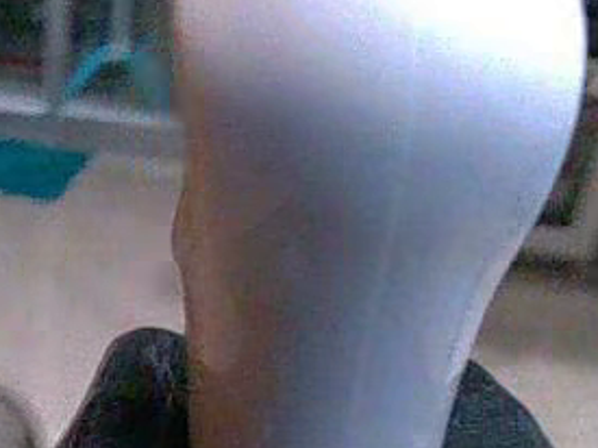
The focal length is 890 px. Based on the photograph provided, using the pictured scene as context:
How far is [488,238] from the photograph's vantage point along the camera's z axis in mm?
61

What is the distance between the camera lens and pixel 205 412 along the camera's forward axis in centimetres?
6.2

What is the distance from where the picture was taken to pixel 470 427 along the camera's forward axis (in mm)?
74

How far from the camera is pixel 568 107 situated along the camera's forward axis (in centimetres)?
6.4
